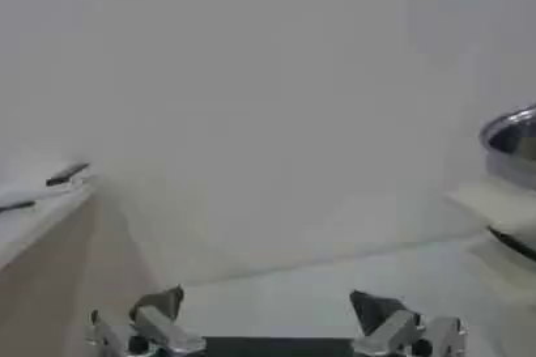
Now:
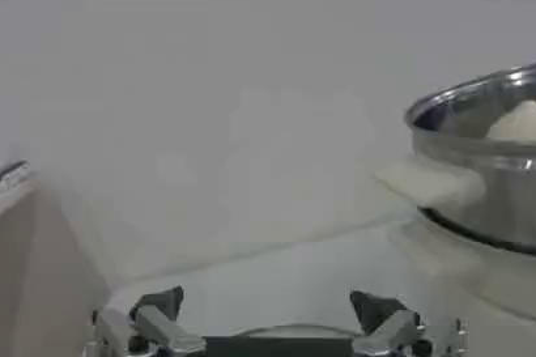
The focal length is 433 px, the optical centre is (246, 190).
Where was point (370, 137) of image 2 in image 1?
[431, 154]
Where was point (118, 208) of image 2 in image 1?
[174, 213]
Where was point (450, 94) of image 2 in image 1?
[527, 114]
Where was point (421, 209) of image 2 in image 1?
[495, 233]
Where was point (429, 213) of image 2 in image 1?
[505, 238]
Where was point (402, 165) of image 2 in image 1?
[476, 187]
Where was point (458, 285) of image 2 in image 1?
[531, 314]
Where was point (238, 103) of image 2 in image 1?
[298, 116]
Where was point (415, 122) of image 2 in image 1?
[489, 142]
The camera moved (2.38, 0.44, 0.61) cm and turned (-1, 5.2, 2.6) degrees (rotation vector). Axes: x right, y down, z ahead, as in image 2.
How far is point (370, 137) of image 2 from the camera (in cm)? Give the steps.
Same point in image 1: (431, 154)
Lens distortion: small
With the camera's turn undone = (431, 154) rotated by (1, -5.2, -2.6) degrees = (385, 140)
Disparity in x = 385 - 370 = 15 px
Pixels from centre = 385 - 246 = 139 px
Depth = (focal length * move right - pixels from centre * move ahead) / disparity = (433 * 2.38 - 139 * 0.61) / 15 = (1030.54 - 84.79) / 15 = 945.75 / 15 = 63.0 cm
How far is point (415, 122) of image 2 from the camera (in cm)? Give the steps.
Same point in image 1: (489, 142)
Lens distortion: small
With the camera's turn undone = (489, 142) rotated by (1, -5.2, -2.6) degrees = (438, 127)
Disparity in x = 438 - 415 = 23 px
Pixels from centre = 438 - 246 = 192 px
Depth = (focal length * move right - pixels from centre * move ahead) / disparity = (433 * 2.38 - 192 * 0.61) / 23 = (1030.54 - 117.12) / 23 = 913.42 / 23 = 39.7 cm
